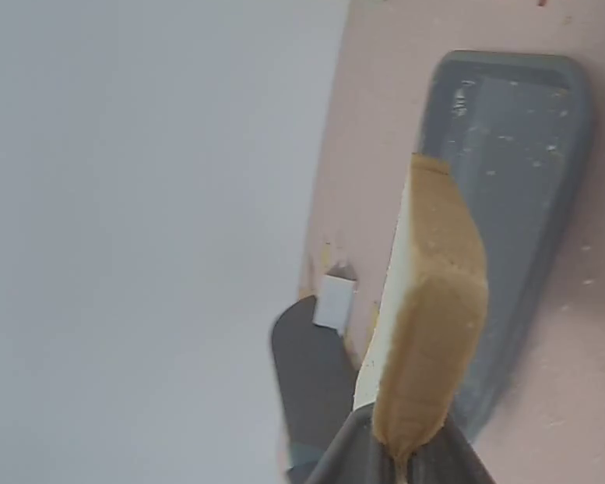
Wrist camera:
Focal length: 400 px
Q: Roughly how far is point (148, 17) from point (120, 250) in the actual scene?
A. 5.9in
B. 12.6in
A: B
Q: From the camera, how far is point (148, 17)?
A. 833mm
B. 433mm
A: B
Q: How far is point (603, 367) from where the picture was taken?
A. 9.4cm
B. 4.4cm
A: A
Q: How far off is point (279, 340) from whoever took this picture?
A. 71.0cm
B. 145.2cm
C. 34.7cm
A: C
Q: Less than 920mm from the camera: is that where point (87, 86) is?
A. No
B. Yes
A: B
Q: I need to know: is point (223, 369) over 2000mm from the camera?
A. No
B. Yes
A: A
